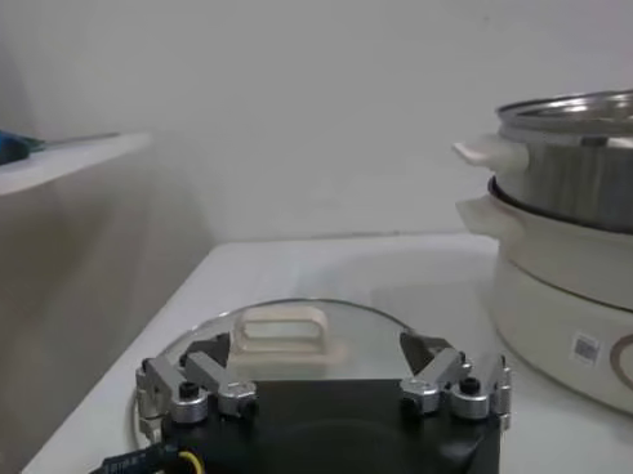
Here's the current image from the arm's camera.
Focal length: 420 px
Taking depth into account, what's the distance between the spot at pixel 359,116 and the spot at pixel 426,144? 11.5 cm
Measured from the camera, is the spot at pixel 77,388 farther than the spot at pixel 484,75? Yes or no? yes
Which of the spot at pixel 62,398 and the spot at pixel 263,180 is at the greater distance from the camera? the spot at pixel 62,398
